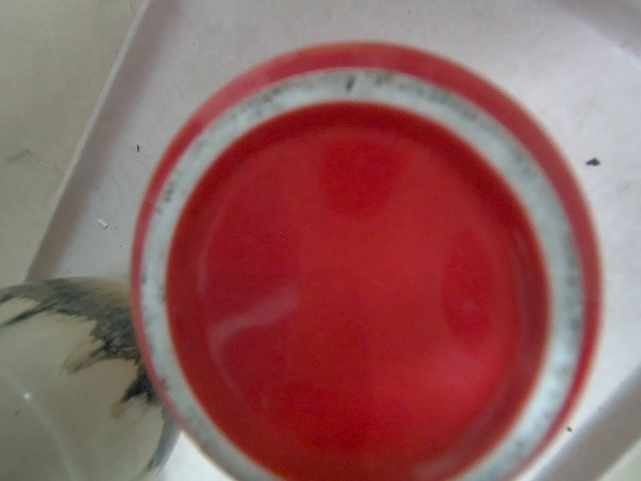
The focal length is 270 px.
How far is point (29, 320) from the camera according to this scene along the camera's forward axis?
8.7cm

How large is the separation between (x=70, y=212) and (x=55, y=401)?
99mm

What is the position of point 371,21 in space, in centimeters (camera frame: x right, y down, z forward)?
(2.2, -8.9, 11.4)

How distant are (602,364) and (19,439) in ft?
0.687

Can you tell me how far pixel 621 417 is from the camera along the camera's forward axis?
0.392ft

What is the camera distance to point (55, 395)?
80 mm

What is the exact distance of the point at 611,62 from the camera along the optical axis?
0.105 m

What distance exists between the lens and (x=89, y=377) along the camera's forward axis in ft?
0.286

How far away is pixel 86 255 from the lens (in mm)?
147

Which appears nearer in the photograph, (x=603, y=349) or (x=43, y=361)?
(x=43, y=361)

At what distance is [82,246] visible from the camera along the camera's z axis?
0.146 meters

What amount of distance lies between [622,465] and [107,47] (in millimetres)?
296

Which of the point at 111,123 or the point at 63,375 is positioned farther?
the point at 111,123

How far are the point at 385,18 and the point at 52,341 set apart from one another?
0.548ft

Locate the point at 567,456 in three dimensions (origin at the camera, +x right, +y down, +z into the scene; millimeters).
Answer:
(112, 91, 126)

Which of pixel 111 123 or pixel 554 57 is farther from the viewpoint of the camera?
pixel 111 123

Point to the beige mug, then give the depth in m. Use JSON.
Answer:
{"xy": [52, 366], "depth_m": 0.082}

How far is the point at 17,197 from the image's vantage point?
152mm
